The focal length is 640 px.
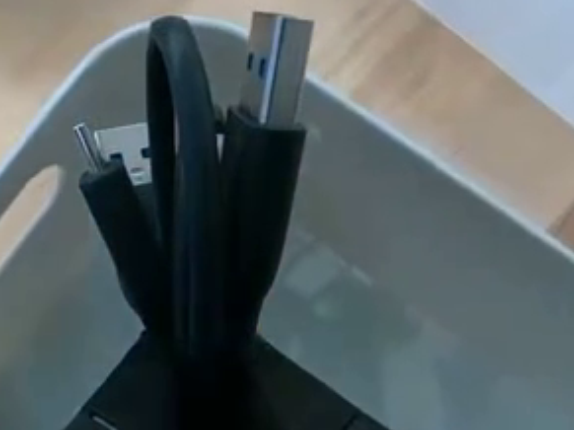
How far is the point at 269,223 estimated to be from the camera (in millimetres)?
92

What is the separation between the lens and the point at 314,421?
7.4 cm

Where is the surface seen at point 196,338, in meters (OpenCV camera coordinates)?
(-0.013, 0.017, 0.086)

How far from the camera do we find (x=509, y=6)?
220 millimetres

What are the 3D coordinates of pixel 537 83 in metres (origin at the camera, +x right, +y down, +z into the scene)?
(0.075, -0.040, 0.218)

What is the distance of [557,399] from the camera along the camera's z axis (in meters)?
0.196

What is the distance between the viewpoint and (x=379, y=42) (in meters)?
0.212

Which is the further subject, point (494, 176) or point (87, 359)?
point (494, 176)

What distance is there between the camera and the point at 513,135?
0.706 feet

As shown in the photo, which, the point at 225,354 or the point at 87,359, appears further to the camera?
the point at 87,359

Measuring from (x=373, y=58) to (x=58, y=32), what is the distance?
9.9 centimetres

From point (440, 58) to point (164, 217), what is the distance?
14.4cm

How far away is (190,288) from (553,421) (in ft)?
0.492

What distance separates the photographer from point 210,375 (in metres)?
0.086

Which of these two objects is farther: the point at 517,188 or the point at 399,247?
the point at 517,188

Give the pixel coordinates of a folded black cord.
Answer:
(192,190)

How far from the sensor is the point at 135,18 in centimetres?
20.0

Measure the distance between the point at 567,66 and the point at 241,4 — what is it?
0.336ft
